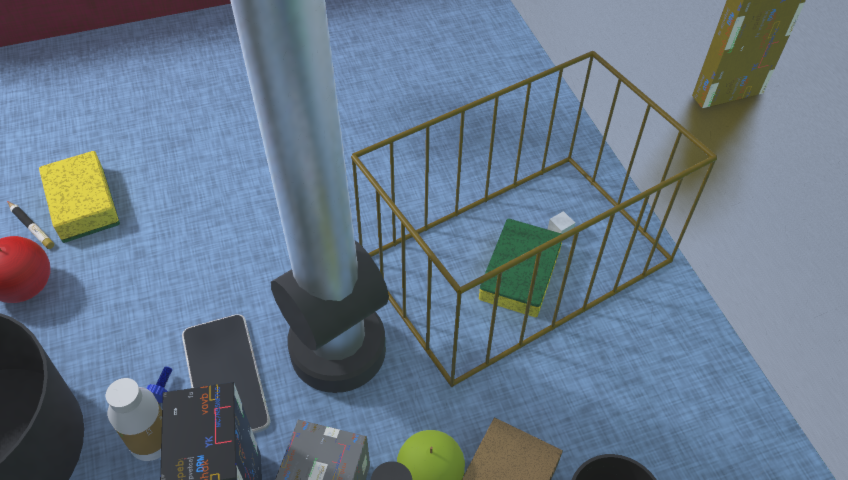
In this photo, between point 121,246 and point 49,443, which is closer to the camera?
point 49,443

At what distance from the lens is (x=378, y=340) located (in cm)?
86.3

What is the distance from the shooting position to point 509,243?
0.95 meters

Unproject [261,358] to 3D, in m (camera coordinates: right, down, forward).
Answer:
(-0.182, 0.132, 0.887)

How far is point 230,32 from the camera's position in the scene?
4.080 ft

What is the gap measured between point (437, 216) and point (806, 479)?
1.663 feet

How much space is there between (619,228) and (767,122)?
4.458ft

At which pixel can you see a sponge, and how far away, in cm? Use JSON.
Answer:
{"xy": [78, 196], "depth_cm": 98.6}

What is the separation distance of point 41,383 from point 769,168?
178.9 centimetres

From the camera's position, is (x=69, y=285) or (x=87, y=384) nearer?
(x=87, y=384)

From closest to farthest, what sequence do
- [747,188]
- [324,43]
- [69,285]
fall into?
[324,43] → [69,285] → [747,188]

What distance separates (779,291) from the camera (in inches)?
71.00

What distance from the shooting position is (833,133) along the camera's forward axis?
6.960 ft

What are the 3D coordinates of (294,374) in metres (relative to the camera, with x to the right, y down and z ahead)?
(-0.143, 0.148, 0.875)

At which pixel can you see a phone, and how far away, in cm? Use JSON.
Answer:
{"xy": [227, 362], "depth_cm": 87.4}

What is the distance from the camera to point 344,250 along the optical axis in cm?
71.8

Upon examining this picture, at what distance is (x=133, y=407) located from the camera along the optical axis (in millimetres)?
744

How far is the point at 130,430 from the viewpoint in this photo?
2.479 ft

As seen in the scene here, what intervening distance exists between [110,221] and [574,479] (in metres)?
0.64
